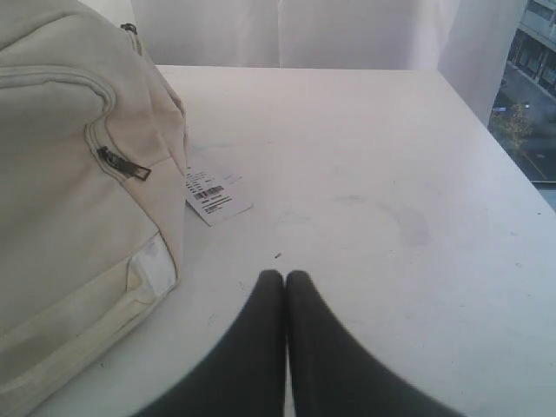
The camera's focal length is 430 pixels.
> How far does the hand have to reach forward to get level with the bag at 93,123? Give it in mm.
177mm or so.
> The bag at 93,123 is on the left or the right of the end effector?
Left, no doubt.
